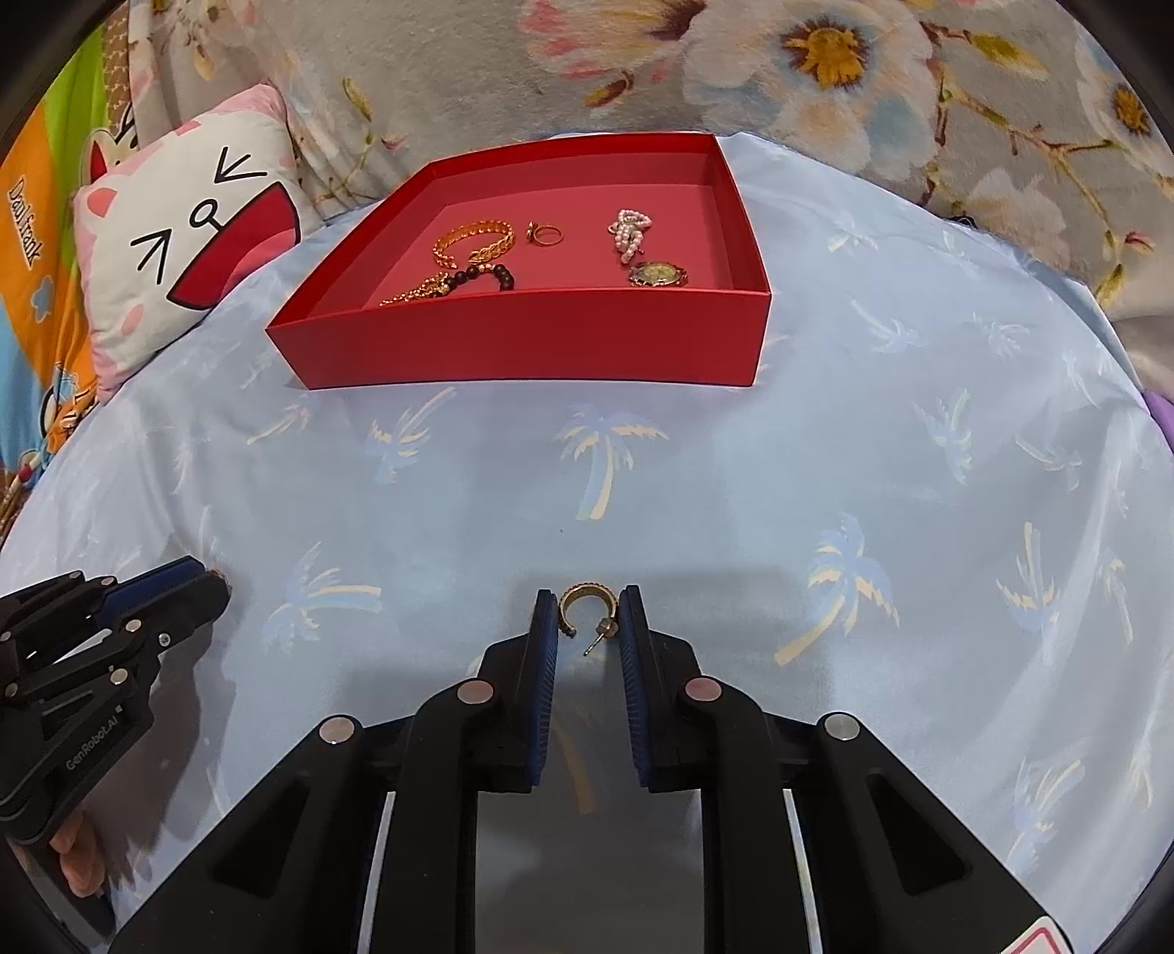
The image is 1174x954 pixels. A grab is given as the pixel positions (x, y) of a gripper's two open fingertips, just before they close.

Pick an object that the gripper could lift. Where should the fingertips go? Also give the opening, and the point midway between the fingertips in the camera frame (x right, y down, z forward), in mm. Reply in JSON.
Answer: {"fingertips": [[601, 236], [658, 237]], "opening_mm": 37, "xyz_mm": [25, -161, 252]}

